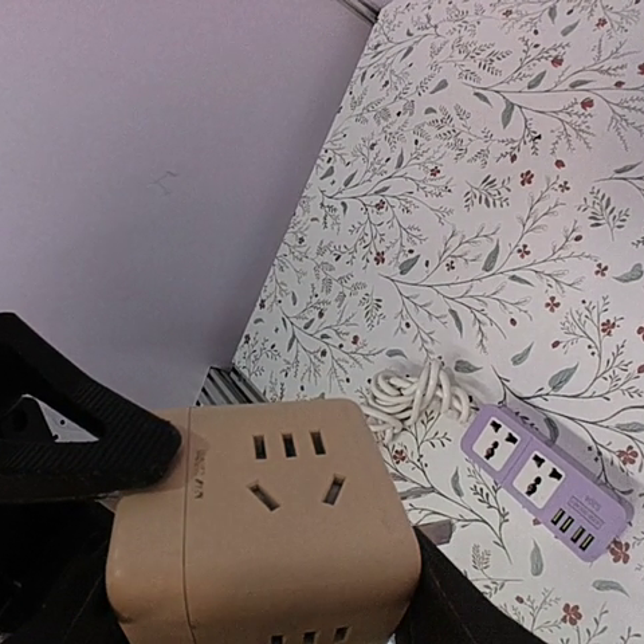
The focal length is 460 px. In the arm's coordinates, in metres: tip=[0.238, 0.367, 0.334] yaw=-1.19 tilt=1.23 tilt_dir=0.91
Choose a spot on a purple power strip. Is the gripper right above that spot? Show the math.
Purple power strip: at (582, 513)
Spot straight below the gripper: (606, 506)
Offset right in the picture ≈ -0.018 m
Offset up in the picture ≈ 0.000 m
Picture right, in the arm's axes = (cos(yaw), sin(yaw)) = (cos(-1.19), sin(-1.19)) = (0.372, -0.928)
Picture up, in the arm's axes = (-sin(yaw), cos(yaw)) = (0.928, 0.372)
Move = offset right · picture right + offset up · picture up = -0.018 · (0.372, -0.928) + 0.000 · (0.928, 0.372) = (-0.007, 0.017) m
Target = tip + move = (0.238, 0.367) + (-0.007, 0.017) = (0.231, 0.384) m
Length of the move = √((-0.007)² + 0.017²) = 0.018 m
Lined up (within 0.02 m)? 0.018 < 0.02, so yes
